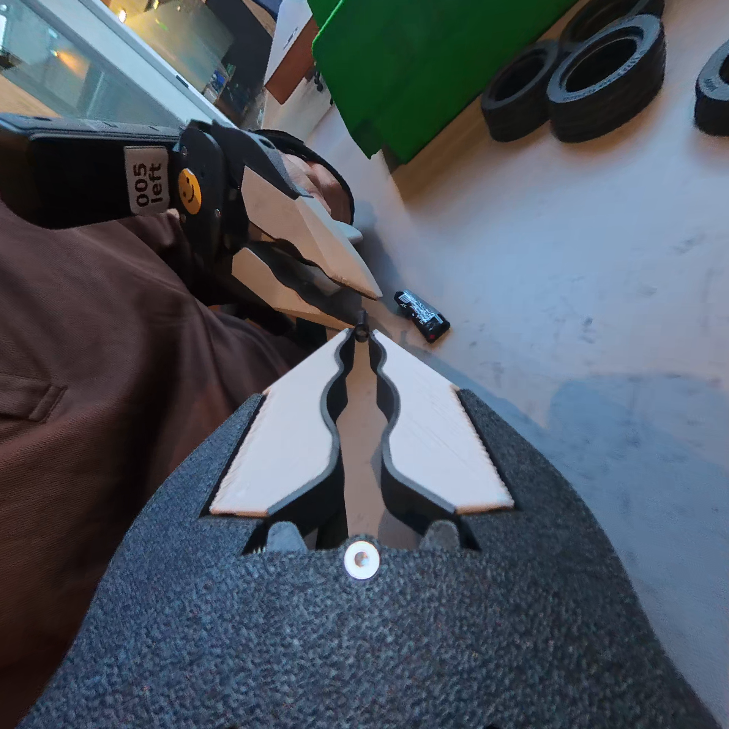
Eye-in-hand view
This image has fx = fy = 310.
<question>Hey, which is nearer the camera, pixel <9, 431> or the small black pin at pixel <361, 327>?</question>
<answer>the small black pin at pixel <361, 327></answer>
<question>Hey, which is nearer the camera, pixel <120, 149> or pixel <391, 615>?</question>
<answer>pixel <391, 615></answer>
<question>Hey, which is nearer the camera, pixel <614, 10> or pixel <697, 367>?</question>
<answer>pixel <697, 367></answer>
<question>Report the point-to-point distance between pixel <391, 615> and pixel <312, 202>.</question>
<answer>about 0.166 meters</answer>
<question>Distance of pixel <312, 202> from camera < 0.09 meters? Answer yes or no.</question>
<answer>no</answer>
